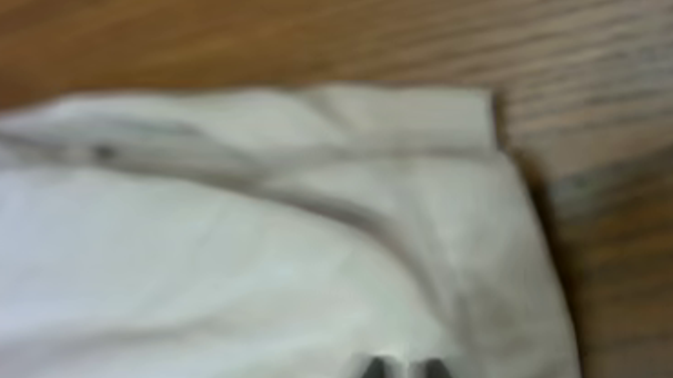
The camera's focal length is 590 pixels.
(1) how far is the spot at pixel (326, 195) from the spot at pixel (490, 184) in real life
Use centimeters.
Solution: 5.5
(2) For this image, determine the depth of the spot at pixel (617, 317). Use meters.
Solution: 0.152
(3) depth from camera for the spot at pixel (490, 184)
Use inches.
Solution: 6.4
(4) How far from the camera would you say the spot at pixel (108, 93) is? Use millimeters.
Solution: 230
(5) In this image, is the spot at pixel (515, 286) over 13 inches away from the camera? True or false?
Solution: false
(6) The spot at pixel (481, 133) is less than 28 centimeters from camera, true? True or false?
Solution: true
